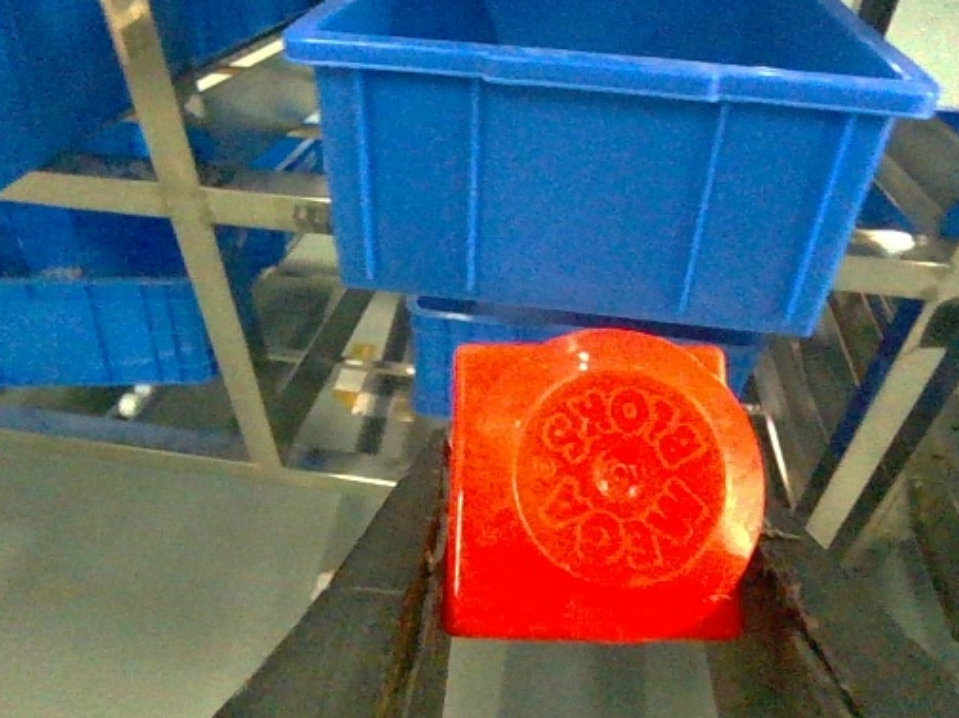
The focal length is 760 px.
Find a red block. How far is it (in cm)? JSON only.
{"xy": [595, 479], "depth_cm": 7.6}
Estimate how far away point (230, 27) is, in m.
1.014
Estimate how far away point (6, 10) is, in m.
0.588
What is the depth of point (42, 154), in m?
0.659
